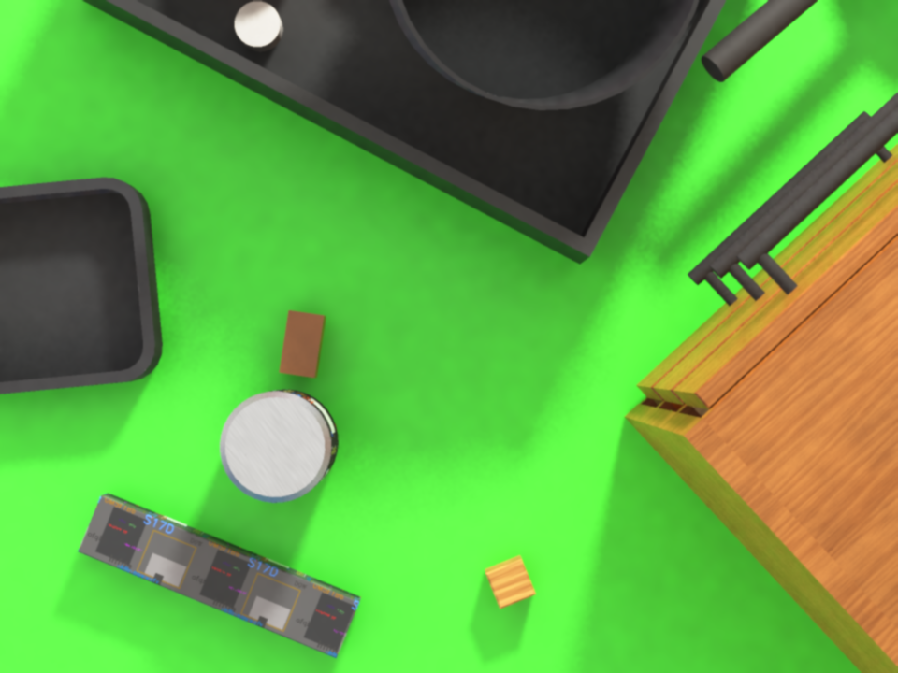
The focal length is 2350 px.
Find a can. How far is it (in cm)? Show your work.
Position in the image: (279, 445)
Opposite edges: (236, 485), (320, 402)
Span in pixels = √((320 − 236)² + (485 − 402)²) = 118 px
Physical span ≈ 8.0 cm
Distance from the camera = focal length × physical span ÷ span in pixels = 2350 × 8.0 ÷ 118 = 159.3 cm
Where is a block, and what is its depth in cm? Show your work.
Position in the image: (510, 581)
Opposite edges: (502, 563), (517, 601)
Span in pixels = √((517 − 502)² + (601 − 563)²) = 41 px
Physical span ≈ 2.9 cm
Distance from the camera = focal length × physical span ÷ span in pixels = 2350 × 2.9 ÷ 41 = 166.2 cm
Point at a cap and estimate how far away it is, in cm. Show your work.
Position in the image: (258, 26)
Opposite edges: (238, 36), (278, 16)
Span in pixels = √((278 − 238)² + (36 − 16)²) = 45 px
Physical span ≈ 3.1 cm
Distance from the camera = focal length × physical span ÷ span in pixels = 2350 × 3.1 ÷ 45 = 161.9 cm
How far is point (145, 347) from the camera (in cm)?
161.8
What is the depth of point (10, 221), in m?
1.660
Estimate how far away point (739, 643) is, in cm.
166.0
